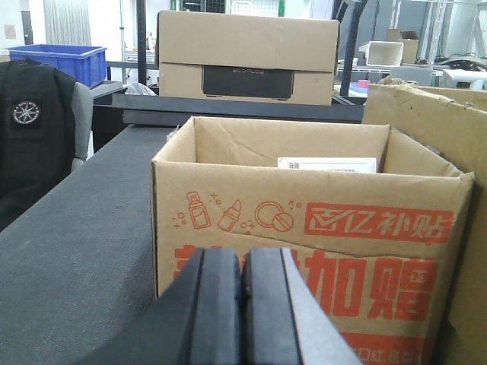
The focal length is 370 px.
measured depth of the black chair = 108.8 cm
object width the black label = 7.4 cm
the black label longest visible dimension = 24.9 cm
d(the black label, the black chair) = 62.8 cm
